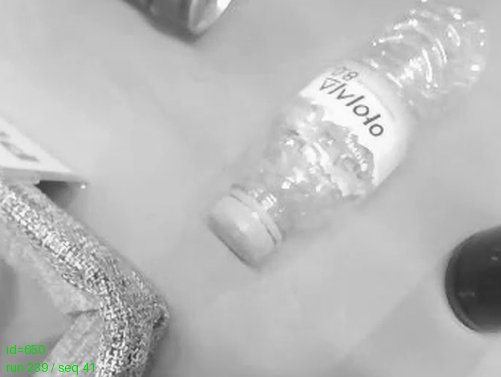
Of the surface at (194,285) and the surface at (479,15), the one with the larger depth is the surface at (479,15).
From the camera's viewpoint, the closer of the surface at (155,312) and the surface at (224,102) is the surface at (155,312).
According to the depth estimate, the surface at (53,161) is 24 cm from the camera.
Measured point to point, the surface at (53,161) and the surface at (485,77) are 24 cm apart.
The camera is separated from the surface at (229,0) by 29 cm.
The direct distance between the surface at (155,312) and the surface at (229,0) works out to 17 cm.
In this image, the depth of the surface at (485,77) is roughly 29 cm.
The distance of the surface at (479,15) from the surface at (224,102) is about 17 cm.
